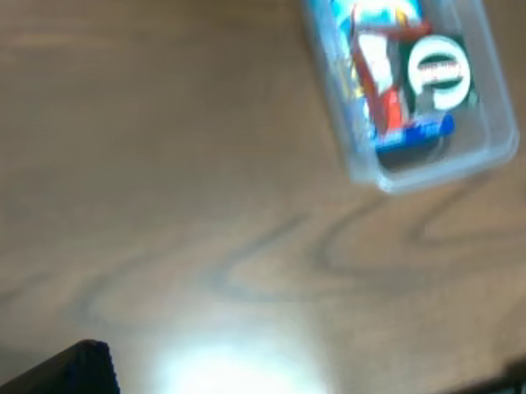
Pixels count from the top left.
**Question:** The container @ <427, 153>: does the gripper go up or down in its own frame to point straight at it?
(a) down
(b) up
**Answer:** a

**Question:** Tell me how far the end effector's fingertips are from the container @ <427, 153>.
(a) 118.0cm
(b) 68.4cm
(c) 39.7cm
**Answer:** c

